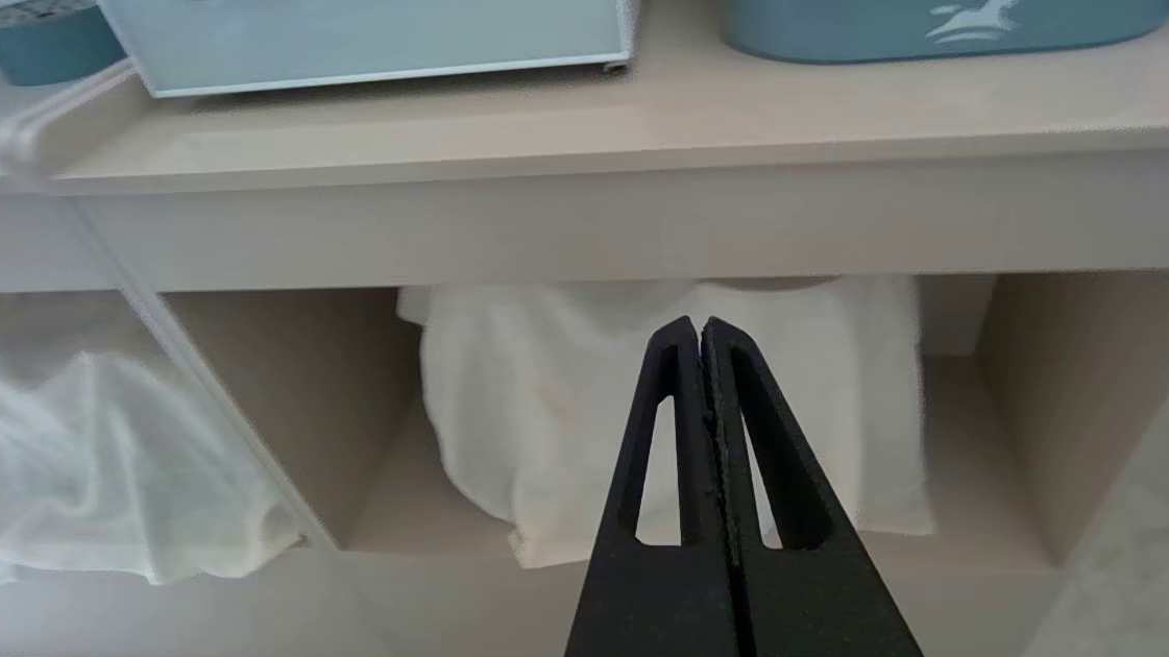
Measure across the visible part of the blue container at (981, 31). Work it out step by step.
Physical size ≈ 30.0 cm
Edge pixels: (725, 31), (1150, 31)
Size in pixels = 1150 − 725 = 425 px
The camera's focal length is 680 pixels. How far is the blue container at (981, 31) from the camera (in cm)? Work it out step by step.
Distance from the camera = focal length × physical size ÷ size in pixels = 680 × 30.0 ÷ 425 = 48.0 cm
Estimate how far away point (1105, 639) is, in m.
1.04
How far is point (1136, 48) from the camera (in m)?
0.47
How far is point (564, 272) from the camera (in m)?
0.49
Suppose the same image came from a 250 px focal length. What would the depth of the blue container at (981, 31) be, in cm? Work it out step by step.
Distance from the camera = focal length × physical size ÷ size in pixels = 250 × 30.0 ÷ 425 = 17.6 cm
